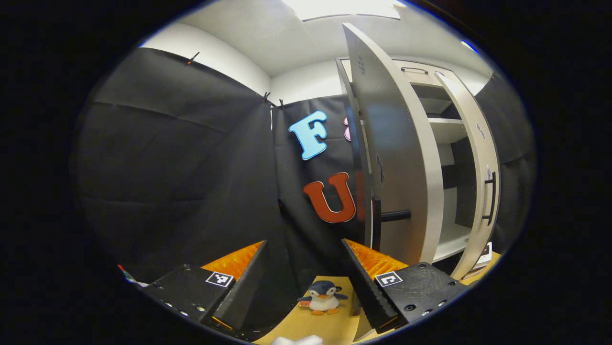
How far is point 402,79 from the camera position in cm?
9.8

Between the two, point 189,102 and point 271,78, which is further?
point 271,78

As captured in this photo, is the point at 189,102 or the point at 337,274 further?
the point at 337,274

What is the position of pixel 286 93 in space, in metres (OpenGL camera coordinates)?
(-0.196, 0.942, -1.353)

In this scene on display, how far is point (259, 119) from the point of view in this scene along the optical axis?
88.2 centimetres

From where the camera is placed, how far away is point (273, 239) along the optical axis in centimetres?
82.0

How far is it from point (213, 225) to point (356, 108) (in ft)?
2.305

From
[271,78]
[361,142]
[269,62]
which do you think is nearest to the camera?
[361,142]

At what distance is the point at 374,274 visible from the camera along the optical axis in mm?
72

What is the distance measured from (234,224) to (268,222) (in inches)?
9.39

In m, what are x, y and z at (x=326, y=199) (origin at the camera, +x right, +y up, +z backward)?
(0.122, -0.164, -0.868)

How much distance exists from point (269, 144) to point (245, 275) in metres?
0.949

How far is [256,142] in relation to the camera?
84.1 cm

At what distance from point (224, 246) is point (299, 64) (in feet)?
6.588

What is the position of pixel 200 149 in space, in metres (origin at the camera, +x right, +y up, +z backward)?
(-0.441, 0.118, -0.527)

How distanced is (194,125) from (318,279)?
123.5cm

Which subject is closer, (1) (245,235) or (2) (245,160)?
(1) (245,235)

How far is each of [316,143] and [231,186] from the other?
567 millimetres

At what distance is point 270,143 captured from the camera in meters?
0.962

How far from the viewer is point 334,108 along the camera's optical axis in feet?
3.014

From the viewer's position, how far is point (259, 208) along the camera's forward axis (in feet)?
2.571

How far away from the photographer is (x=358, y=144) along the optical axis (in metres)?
0.332

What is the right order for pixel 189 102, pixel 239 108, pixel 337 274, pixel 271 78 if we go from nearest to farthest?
pixel 189 102 → pixel 239 108 → pixel 337 274 → pixel 271 78
